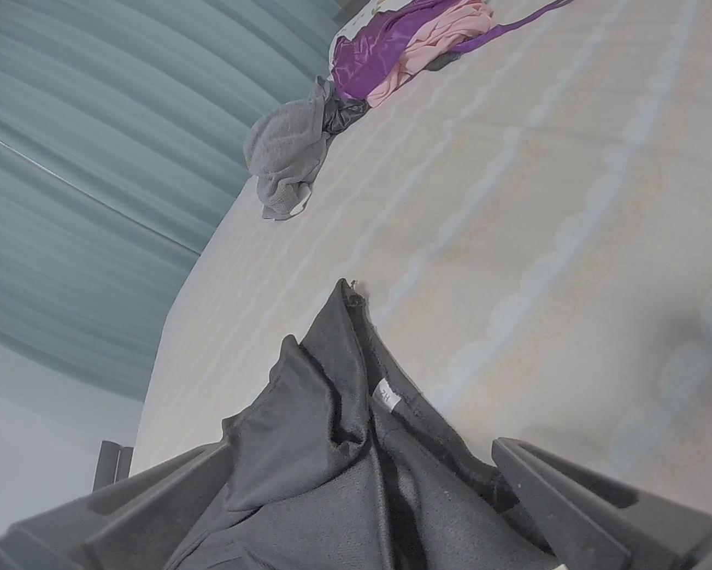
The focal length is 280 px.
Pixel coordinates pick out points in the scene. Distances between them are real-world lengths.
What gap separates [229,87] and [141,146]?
1.829ft

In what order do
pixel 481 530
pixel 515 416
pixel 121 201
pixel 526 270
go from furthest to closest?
pixel 121 201 → pixel 526 270 → pixel 515 416 → pixel 481 530

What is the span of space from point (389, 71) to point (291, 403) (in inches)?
18.26

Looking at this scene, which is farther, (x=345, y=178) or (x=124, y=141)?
(x=124, y=141)

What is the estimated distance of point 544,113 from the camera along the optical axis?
0.542 feet

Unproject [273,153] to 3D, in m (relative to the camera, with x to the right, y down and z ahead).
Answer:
(-0.134, -0.216, 0.434)

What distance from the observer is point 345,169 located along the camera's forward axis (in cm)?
37.4

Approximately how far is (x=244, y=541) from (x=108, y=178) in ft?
5.983

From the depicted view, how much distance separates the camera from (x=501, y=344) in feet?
0.410

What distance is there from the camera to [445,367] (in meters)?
0.142

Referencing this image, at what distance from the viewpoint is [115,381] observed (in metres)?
1.835

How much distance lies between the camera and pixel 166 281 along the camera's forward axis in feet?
5.334

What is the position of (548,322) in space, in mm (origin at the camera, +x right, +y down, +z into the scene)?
(87, 16, 113)

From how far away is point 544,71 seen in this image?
18.2cm

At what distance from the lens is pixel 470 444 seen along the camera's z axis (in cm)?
11.2

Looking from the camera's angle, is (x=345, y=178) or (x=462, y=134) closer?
(x=462, y=134)

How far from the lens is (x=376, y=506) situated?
0.112 m

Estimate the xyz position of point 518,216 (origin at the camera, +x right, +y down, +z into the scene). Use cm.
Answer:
(9.4, -4.0, 14.9)

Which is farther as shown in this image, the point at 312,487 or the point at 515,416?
the point at 312,487

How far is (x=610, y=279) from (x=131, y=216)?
6.304 ft

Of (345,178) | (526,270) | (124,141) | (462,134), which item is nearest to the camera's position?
(526,270)

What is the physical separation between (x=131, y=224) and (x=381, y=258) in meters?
1.785

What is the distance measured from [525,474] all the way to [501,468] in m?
0.015
